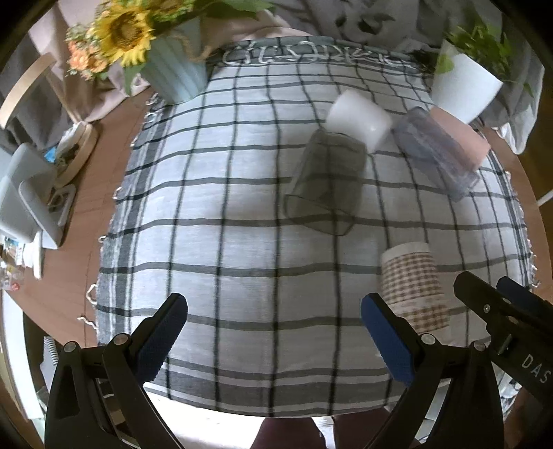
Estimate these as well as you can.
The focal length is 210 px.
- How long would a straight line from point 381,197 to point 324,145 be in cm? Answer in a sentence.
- I'd say 8.8 cm.
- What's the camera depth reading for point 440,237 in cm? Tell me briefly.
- Somewhere near 19.7 cm.
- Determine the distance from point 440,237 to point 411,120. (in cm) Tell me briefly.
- approx 14.5 cm
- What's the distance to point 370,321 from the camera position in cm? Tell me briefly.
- Roughly 9.5 cm from the viewpoint.
